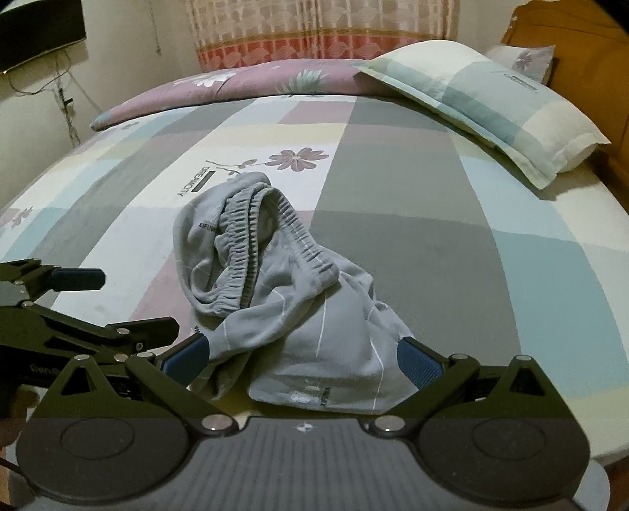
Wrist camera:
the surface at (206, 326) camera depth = 23 cm
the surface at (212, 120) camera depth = 75 cm
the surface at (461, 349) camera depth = 24 cm
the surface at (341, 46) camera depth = 192 cm
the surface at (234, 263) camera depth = 23 cm
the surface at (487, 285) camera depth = 28 cm
